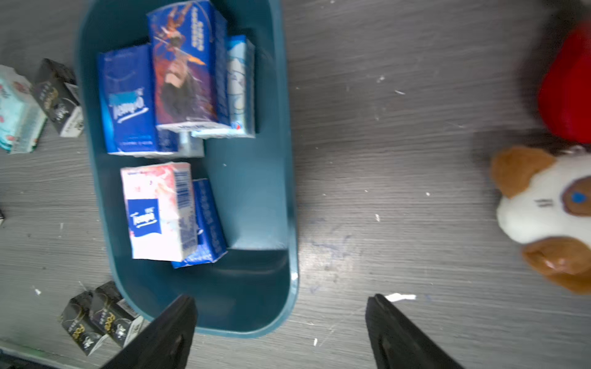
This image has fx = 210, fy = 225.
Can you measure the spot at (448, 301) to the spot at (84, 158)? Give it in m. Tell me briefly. roughly 0.426 m
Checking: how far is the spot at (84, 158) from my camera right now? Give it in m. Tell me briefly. Looks like 0.265 m.
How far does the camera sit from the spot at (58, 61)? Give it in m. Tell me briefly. About 0.254 m.
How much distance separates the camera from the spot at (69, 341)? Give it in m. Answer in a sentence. I'd estimate 0.327 m.
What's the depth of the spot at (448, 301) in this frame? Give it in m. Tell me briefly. Looks like 0.177 m.
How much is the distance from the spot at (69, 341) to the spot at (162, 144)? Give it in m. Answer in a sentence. The distance is about 0.394 m.
